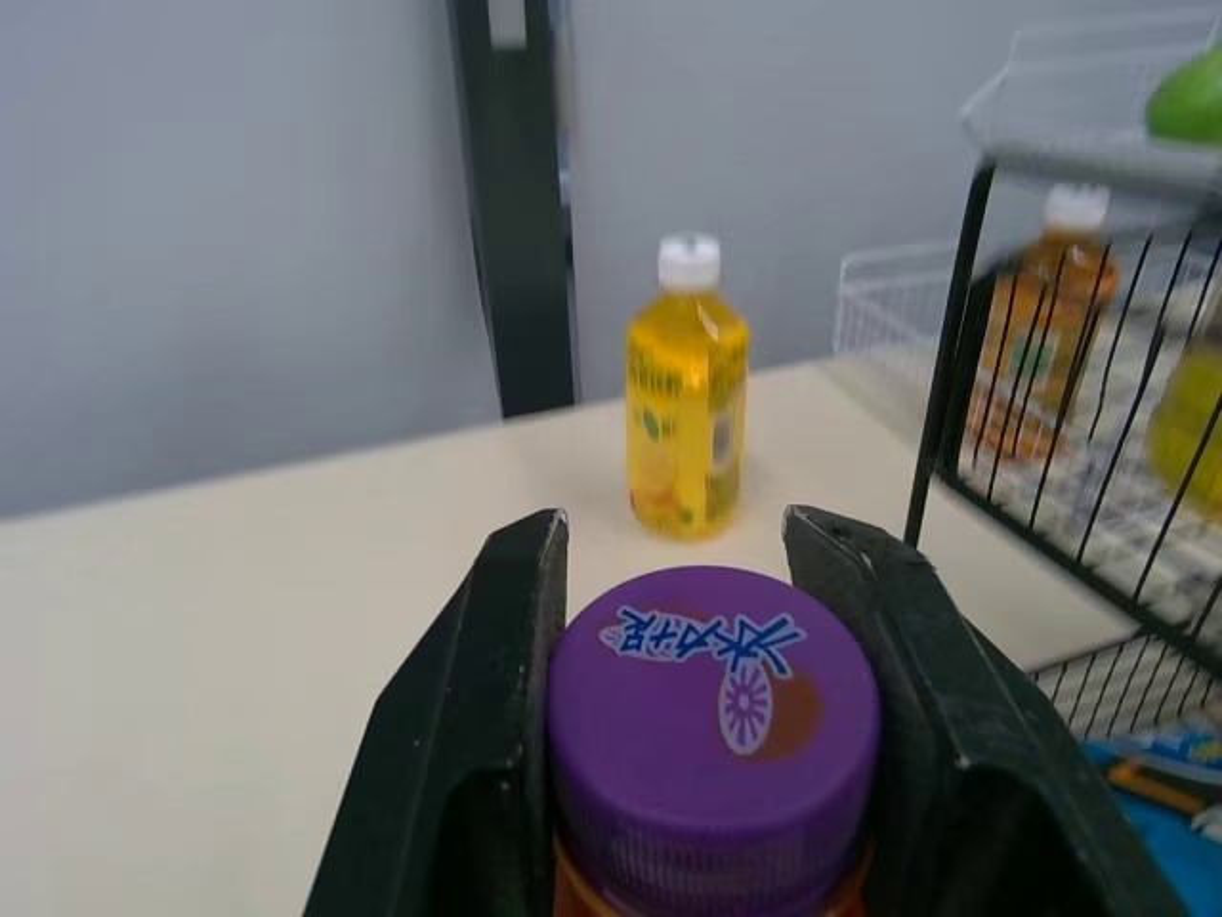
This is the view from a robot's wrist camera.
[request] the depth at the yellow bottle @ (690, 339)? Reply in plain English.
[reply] The distance from the camera to the yellow bottle @ (690, 339) is 361 mm.
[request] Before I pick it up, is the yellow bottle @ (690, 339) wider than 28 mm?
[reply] yes
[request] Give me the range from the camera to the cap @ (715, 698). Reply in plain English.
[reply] The distance between the lens and the cap @ (715, 698) is 66 mm.
